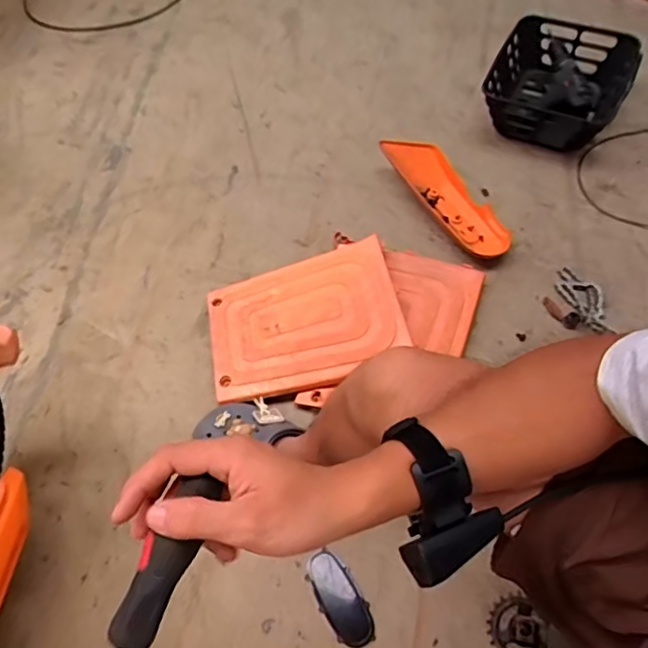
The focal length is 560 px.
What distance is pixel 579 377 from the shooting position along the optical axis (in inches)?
15.16

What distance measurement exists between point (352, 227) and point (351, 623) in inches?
27.94

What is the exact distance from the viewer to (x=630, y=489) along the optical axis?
16.26 inches

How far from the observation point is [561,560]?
432 mm

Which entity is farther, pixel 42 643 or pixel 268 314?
pixel 268 314

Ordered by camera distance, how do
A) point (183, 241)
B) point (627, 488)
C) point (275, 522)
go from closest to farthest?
1. point (275, 522)
2. point (627, 488)
3. point (183, 241)

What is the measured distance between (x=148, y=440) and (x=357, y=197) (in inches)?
25.06

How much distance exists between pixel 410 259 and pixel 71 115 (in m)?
0.91

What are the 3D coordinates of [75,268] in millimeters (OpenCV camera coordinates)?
(-488, -108, 1106)

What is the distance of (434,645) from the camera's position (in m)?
0.74

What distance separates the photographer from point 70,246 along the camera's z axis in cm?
113.3

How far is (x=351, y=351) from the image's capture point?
905 millimetres

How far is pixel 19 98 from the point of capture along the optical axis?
4.567ft

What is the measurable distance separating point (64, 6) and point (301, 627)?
1717 mm

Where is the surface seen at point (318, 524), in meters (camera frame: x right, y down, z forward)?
(-0.003, 0.117, 0.327)

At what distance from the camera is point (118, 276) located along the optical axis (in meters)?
1.09

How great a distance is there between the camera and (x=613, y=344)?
1.290ft

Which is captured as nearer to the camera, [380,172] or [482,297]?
[482,297]

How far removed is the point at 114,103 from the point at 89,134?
12.5cm

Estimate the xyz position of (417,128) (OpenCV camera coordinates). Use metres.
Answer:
(0.218, -0.458, 1.316)

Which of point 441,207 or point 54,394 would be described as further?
point 441,207

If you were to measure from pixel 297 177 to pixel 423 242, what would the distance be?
1.042 feet

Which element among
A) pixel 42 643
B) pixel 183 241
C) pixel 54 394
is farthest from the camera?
pixel 183 241
